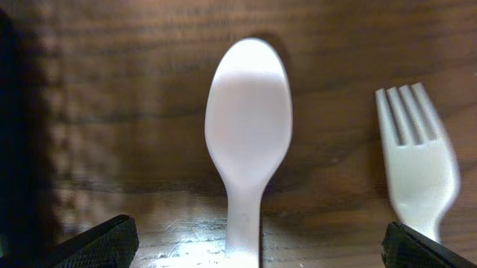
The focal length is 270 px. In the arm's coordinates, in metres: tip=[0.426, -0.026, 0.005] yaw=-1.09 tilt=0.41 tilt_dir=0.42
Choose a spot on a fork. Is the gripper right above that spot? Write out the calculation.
Fork: at (422, 171)
Going straight down, the gripper lands at: (256, 226)
Gap right in the image ≈ 0.062 m
Gap up in the image ≈ 0.024 m
Image right, in the arm's axes = (cos(yaw), sin(yaw)) = (cos(-1.09), sin(-1.09)) = (0.462, -0.887)
Image up, in the arm's axes = (-sin(yaw), cos(yaw)) = (0.887, 0.462)
Move = gap right × image right + gap up × image up = 0.062 × (0.462, -0.887) + 0.024 × (0.887, 0.462) = (0.050, -0.044) m
New position = tip + move = (0.426, -0.026) + (0.050, -0.044) = (0.476, -0.070) m
Length of the move = √(0.050² + (-0.044)²) = 0.067 m
Lined up (within 0.02 m)? 0.067 ≥ 0.02, so no
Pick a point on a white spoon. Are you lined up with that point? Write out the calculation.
White spoon: at (248, 107)
Going straight down, the gripper lands at: (256, 226)
Gap right in the image ≈ -0.003 m
Gap up in the image ≈ 0.048 m
Image right, in the arm's axes = (cos(yaw), sin(yaw)) = (cos(-1.09), sin(-1.09)) = (0.462, -0.887)
Image up, in the arm's axes = (-sin(yaw), cos(yaw)) = (0.887, 0.462)
Move = gap right × image right + gap up × image up = -0.003 × (0.462, -0.887) + 0.048 × (0.887, 0.462) = (0.041, 0.025) m
New position = tip + move = (0.426, -0.026) + (0.041, 0.025) = (0.467, -0.001) m
Length of the move = √(0.041² + 0.025²) = 0.048 m
Lined up (within 0.02 m)? 0.048 ≥ 0.02, so no
